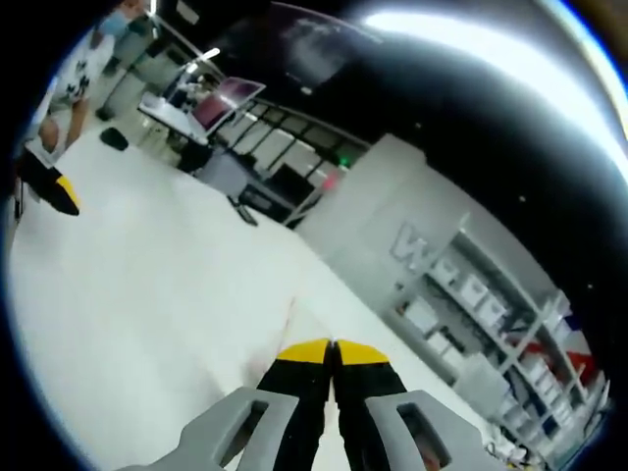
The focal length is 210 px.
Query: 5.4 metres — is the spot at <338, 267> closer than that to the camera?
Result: yes
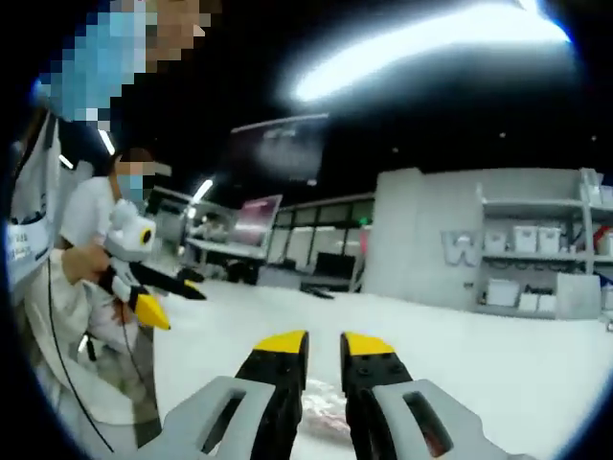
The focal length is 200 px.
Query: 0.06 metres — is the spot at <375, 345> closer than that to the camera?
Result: no
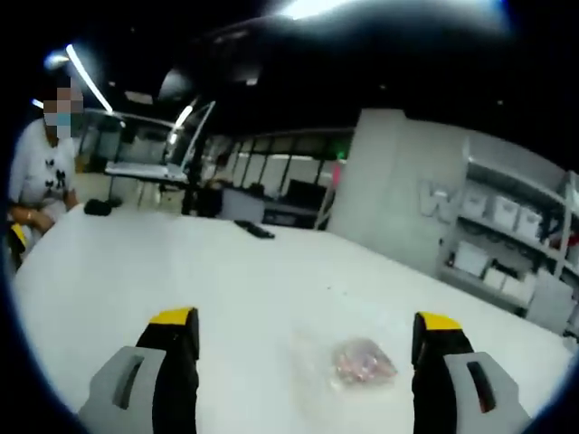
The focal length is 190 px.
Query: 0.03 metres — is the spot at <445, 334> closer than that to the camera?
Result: no
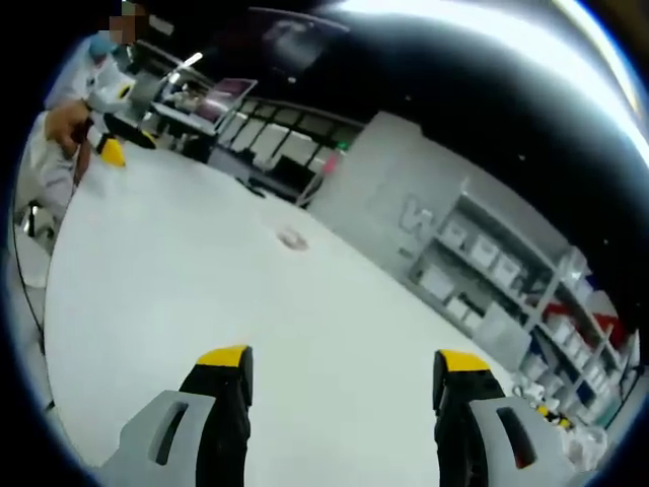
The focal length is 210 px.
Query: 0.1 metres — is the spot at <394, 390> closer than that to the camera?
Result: no
